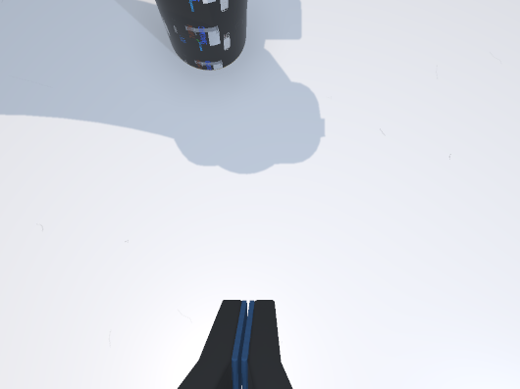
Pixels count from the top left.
<question>tool tip to the can at <202, 10>, in tool frame
A: 2 inches right, 5 inches up, 6 inches forward
B: 2 inches right, 5 inches down, 6 inches forward
C: 2 inches left, 5 inches down, 6 inches forward
D: 2 inches left, 5 inches up, 6 inches forward</question>
<answer>D</answer>
<question>Does the robot need to move its hand up or down, as its camera sees things, to point at pixel <297, 66>?
A: down
B: up</question>
<answer>B</answer>
<question>How much further along its pointing direction must the tool tip go to reach the level of pixel <389, 361>?
A: 12 inches
B: 21 inches
C: 7 inches
D: 4 inches</question>
<answer>C</answer>
<question>How far off is pixel <159, 65> from the hand's fingertips?
A: 5 inches
B: 1 inch
C: 2 inches
D: 11 inches</question>
<answer>D</answer>
<question>Pixel <297, 66>, left or right of the fingertips, and how much?
A: 1 inch left
B: 1 inch right</question>
<answer>B</answer>
<question>I need to center on pixel <389, 361>. Shift left or right?
A: left
B: right</question>
<answer>B</answer>
<question>Tell me the along-axis distance from the gripper's tips to pixel <297, 66>.
A: 21 inches
B: 10 inches
C: 14 inches</question>
<answer>B</answer>
